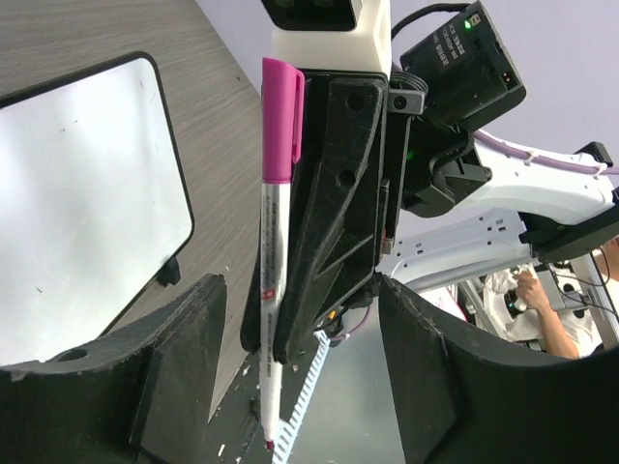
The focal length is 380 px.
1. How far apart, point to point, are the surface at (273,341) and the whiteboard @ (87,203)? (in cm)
approx. 22.8cm
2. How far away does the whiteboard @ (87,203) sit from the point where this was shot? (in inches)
approx. 11.8in
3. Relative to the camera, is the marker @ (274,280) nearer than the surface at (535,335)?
yes
